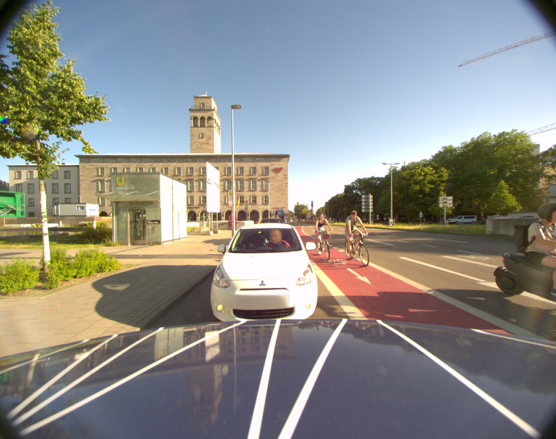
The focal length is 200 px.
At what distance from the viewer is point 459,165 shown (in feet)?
192

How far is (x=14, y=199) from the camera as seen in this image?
1844 inches

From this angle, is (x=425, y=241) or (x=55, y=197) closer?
(x=425, y=241)

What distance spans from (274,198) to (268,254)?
52.1m

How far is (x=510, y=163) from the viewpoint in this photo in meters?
52.3

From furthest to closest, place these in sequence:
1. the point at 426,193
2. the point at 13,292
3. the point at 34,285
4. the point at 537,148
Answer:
1. the point at 537,148
2. the point at 426,193
3. the point at 34,285
4. the point at 13,292

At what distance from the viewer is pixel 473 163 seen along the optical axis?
54.5 m

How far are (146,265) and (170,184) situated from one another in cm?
704

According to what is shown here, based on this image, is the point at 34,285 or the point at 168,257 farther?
the point at 168,257

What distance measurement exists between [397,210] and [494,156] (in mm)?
26320

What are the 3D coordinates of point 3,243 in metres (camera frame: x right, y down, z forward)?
(-17.02, 1.33, 12.07)

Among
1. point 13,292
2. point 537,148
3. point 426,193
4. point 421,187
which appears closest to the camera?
point 13,292

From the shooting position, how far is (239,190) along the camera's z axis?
183 ft

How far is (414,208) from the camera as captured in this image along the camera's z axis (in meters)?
50.6

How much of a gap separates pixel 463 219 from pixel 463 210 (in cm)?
4139

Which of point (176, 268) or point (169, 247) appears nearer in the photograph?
point (176, 268)

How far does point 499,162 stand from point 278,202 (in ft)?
202

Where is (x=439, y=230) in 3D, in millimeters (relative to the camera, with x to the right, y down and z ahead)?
(13795, 759, 16768)

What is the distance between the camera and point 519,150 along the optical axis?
167ft

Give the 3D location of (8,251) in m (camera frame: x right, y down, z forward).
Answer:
(-13.62, 1.48, 9.83)

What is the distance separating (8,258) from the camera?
26.1ft

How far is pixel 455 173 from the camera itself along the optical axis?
5706 centimetres

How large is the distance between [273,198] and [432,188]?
146ft
